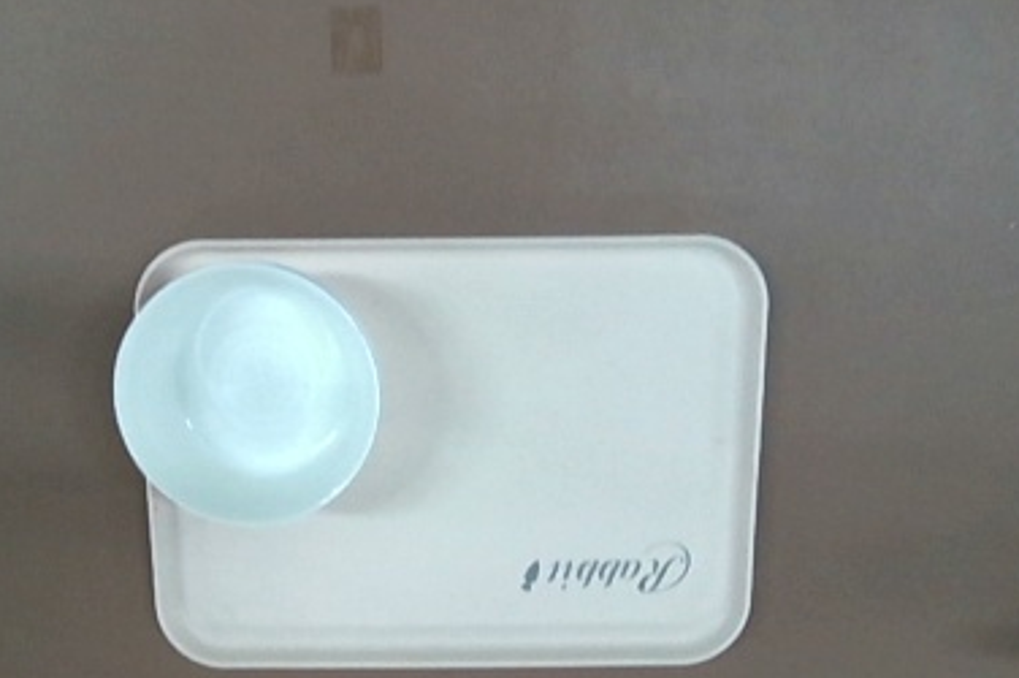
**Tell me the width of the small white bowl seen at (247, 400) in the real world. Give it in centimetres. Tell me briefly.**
The small white bowl seen at (247, 400) is roughly 11.7 cm across.

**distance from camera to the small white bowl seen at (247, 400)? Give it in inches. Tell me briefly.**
The camera sees the small white bowl seen at (247, 400) at a depth of 20.2 in.

